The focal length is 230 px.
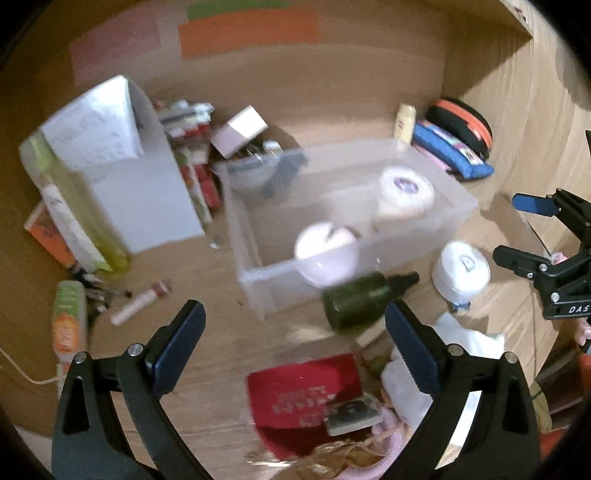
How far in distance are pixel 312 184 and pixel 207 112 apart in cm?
17.1

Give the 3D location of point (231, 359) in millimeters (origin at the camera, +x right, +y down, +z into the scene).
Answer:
(-56, 104, 173)

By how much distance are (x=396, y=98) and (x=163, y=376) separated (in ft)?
1.750

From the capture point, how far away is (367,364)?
0.539 feet

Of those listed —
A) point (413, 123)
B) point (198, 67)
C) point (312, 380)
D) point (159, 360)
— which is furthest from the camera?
point (413, 123)

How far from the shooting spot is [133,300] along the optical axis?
19.7 centimetres

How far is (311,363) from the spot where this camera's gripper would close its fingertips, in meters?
0.051

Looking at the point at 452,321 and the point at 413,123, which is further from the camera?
the point at 413,123

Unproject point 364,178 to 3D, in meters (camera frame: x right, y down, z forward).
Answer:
(0.107, -0.095, 0.334)

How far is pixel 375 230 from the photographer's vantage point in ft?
0.882

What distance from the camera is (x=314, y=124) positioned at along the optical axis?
370 mm

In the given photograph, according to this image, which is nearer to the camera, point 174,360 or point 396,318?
point 174,360

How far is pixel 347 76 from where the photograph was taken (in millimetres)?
320

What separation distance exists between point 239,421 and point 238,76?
41.3 centimetres

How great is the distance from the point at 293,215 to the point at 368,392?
22.2cm

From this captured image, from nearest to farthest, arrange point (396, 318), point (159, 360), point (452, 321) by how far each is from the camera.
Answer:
point (159, 360)
point (396, 318)
point (452, 321)

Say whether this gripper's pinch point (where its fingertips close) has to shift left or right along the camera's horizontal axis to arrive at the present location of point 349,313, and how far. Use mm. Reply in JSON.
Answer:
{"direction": "right", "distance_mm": 43}

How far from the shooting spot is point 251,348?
180mm

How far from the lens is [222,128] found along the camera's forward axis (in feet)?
0.859

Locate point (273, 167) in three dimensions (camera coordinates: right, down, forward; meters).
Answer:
(-0.028, -0.089, 0.270)

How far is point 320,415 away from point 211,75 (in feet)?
1.322

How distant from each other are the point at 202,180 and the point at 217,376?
0.220 metres

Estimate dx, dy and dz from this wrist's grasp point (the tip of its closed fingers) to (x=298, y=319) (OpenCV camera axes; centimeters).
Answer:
(0.2, 3.8, 6.8)

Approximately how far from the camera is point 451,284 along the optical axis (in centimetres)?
18.5

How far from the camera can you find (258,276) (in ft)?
0.479

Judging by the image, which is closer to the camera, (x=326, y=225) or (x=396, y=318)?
(x=396, y=318)

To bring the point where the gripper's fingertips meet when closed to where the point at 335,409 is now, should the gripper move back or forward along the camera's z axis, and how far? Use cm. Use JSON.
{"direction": "back", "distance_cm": 1.9}
